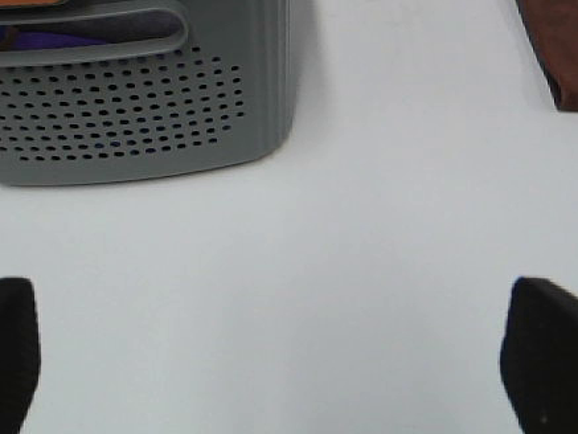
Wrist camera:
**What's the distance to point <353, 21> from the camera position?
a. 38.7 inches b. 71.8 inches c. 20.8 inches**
c

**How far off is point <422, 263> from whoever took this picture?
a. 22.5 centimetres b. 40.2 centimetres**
b

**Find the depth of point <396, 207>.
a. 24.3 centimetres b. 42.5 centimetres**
b

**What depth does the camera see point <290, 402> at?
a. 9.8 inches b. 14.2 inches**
b

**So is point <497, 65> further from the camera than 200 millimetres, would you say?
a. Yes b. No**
a

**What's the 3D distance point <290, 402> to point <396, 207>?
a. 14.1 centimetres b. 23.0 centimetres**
a

